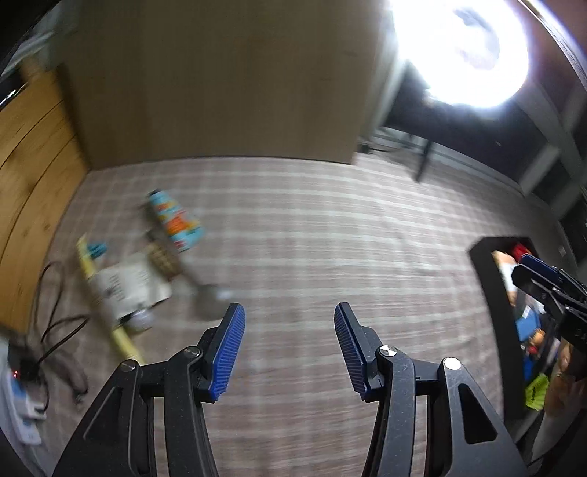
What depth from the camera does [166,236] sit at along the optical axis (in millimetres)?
255

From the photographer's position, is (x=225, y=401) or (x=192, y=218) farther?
(x=192, y=218)

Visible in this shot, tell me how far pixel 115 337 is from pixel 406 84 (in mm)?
599

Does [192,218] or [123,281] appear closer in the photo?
[123,281]

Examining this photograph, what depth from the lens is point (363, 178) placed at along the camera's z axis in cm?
37.2

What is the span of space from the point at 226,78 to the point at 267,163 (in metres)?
0.160

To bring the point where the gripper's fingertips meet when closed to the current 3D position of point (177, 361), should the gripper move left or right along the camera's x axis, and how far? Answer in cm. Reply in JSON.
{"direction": "left", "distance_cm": 4.1}

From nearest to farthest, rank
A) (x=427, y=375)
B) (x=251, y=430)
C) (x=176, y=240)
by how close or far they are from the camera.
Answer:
1. (x=427, y=375)
2. (x=251, y=430)
3. (x=176, y=240)

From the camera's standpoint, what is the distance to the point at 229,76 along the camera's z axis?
0.227 meters

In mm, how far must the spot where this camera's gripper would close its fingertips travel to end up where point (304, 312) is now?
115

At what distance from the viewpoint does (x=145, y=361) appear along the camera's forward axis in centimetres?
18.2

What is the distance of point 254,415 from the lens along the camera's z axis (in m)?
0.175

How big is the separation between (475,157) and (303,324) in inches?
27.98

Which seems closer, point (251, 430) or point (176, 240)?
point (251, 430)

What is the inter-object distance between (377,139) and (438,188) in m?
0.173

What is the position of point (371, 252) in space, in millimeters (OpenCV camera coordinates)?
(108, 6, 291)

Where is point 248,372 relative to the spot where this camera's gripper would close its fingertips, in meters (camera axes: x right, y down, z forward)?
(-0.042, 0.089, 0.068)

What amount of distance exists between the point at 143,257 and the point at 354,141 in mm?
355

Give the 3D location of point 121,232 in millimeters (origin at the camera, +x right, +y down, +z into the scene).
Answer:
(-242, -22, 257)

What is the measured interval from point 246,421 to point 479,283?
405 mm

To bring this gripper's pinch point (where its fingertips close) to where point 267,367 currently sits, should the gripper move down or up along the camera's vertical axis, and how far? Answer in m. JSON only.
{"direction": "down", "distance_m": 0.085}

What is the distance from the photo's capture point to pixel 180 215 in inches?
10.35

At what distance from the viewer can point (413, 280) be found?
0.907 ft

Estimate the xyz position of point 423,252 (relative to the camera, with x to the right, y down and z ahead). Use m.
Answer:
(0.204, 0.006, 0.305)

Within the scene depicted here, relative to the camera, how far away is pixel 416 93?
30.3cm

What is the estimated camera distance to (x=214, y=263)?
25.5 centimetres

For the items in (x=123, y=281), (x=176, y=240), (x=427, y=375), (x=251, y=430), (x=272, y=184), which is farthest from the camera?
(x=272, y=184)
